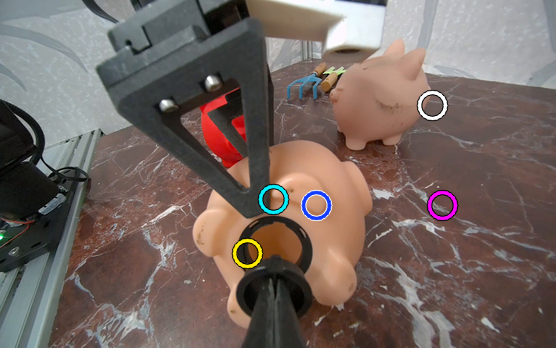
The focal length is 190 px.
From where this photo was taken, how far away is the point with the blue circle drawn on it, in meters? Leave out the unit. 0.104
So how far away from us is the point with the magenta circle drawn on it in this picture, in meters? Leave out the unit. 0.200
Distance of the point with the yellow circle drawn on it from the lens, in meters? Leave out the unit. 0.119
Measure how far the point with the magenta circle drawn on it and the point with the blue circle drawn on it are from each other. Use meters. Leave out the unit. 0.181
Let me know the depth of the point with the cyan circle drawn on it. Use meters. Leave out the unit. 0.108
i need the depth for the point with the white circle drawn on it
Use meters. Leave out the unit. 0.341
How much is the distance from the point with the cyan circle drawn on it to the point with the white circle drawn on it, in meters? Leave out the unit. 0.386
